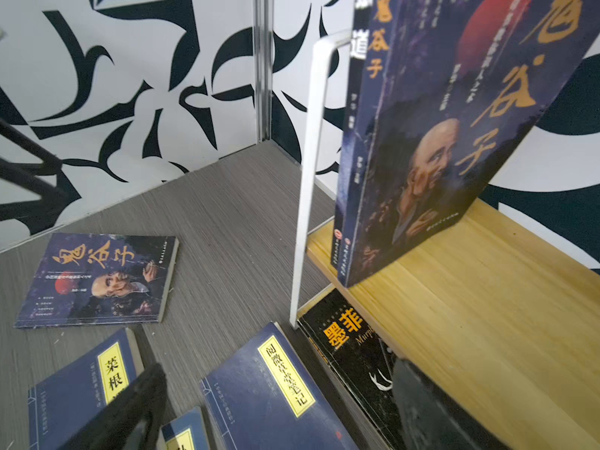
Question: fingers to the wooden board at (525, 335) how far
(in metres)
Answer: 0.217 metres

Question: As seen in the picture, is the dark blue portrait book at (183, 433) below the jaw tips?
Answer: yes

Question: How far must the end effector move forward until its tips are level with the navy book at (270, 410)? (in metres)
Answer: 0.127 metres

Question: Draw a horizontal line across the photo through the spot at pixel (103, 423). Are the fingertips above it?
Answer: yes

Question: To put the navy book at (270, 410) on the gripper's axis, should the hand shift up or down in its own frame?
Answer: down

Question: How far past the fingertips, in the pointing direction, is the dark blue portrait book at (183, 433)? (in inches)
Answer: 4.3 inches

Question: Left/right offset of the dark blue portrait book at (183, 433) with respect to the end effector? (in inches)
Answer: left: 4.6 inches

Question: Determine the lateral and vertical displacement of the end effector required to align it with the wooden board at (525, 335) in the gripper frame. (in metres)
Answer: right: 0.192 metres; down: 0.070 metres

